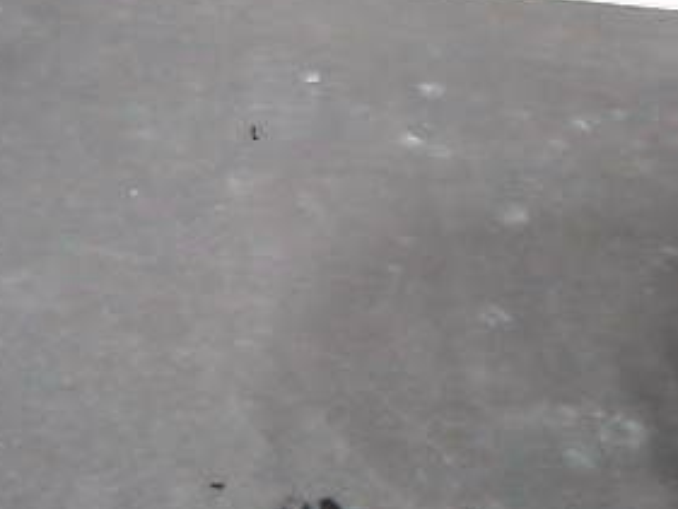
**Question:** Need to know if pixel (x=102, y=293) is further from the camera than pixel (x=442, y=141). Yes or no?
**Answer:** No.

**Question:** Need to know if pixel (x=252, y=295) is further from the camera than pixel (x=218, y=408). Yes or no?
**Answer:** Yes.

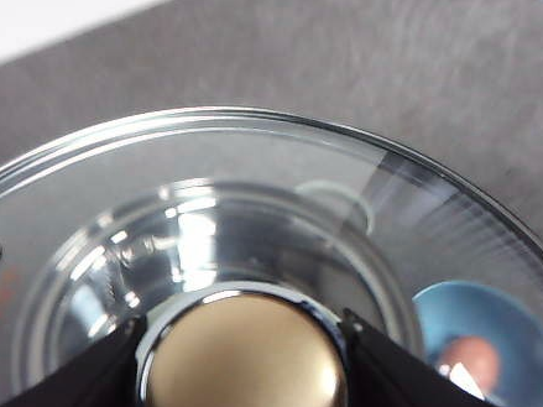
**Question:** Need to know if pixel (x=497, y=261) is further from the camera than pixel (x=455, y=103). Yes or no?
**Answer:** No.

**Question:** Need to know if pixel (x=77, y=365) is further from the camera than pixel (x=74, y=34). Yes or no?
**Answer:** No.

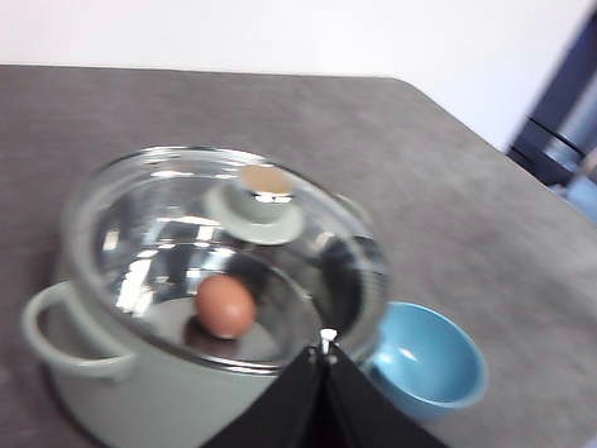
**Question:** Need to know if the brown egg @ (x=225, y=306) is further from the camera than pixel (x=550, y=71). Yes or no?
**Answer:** No.

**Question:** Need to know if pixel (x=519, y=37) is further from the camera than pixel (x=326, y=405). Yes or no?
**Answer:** Yes.

